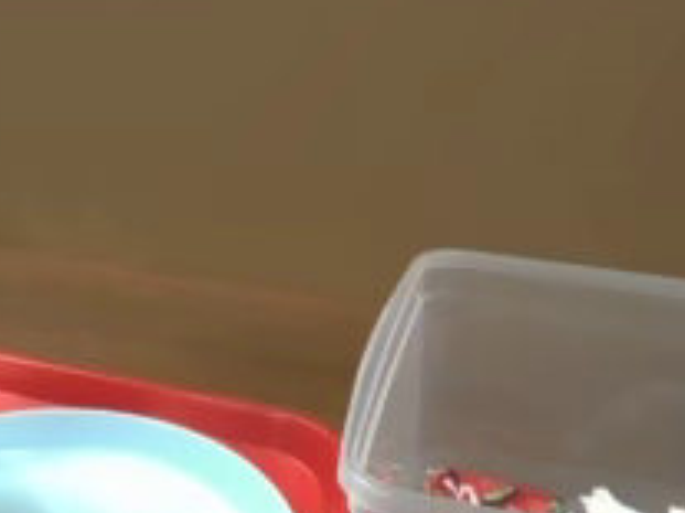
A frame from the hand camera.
Along the camera's viewing axis, point [468, 1] is 23 inches out.
The image puts point [196, 210] at a depth of 25 inches.
Point [564, 18] is at a depth of 22 inches.
Point [316, 345] sits 23 inches from the camera.
Of point [216, 81] and point [233, 484], the one sitting further away is point [216, 81].
